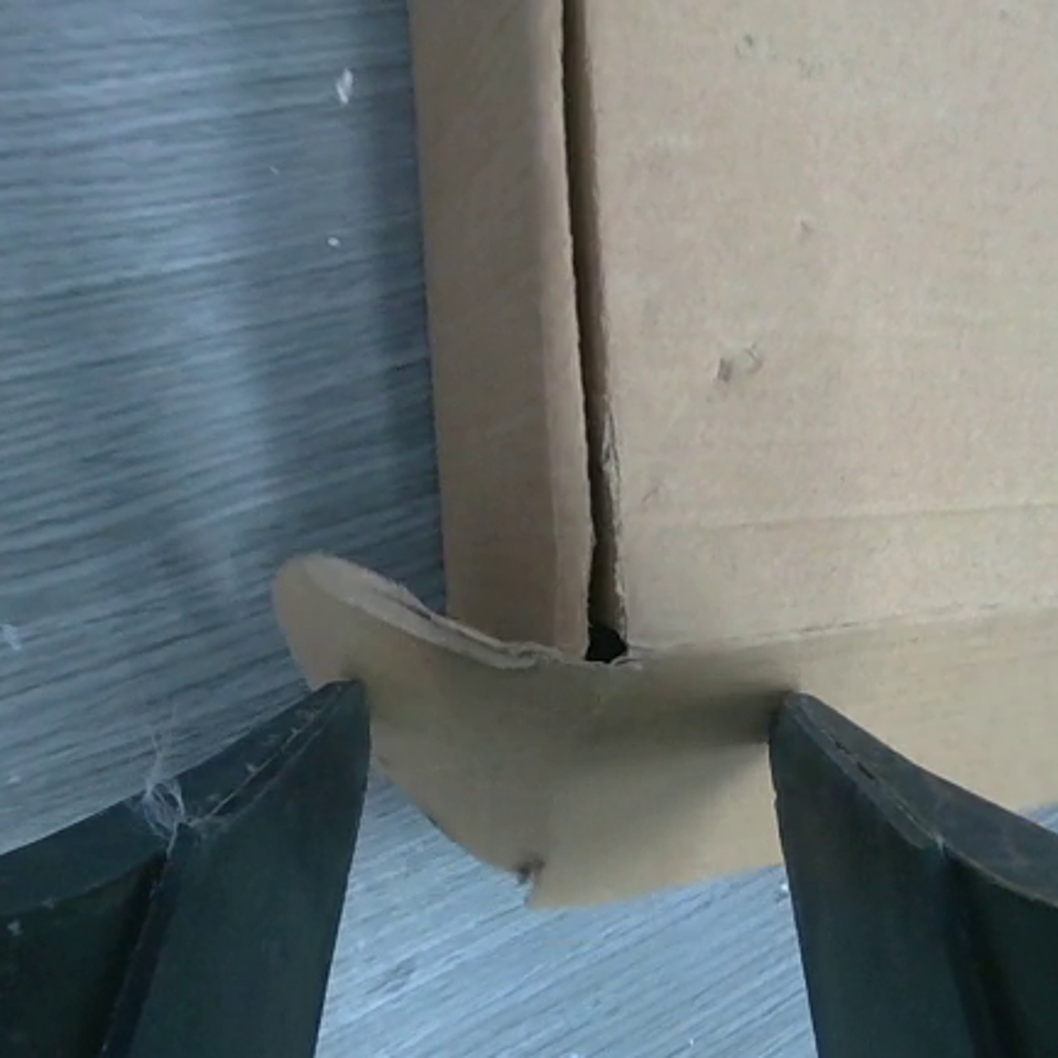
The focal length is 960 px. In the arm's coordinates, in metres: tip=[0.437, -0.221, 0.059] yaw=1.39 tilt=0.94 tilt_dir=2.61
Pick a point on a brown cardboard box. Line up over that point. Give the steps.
Brown cardboard box: pixel (897, 344)
Spot straight below the gripper: (559, 701)
Error right in the picture ≈ 0.047 m
Error up in the picture ≈ 0.056 m
Picture right, in the arm's axes = (cos(yaw), sin(yaw)) = (cos(1.39), sin(1.39)) = (0.180, 0.984)
Picture up, in the arm's axes = (-sin(yaw), cos(yaw)) = (-0.984, 0.180)
Move = error right × picture right + error up × picture up = 0.047 × (0.180, 0.984) + 0.056 × (-0.984, 0.180) = (-0.047, 0.056) m
New position = tip + move = (0.437, -0.221) + (-0.047, 0.056) = (0.390, -0.165) m
Distance to move = √((-0.047)² + 0.056²) = 0.073 m
Already lined up (within 0.02 m)? 0.073 ≥ 0.02, so no
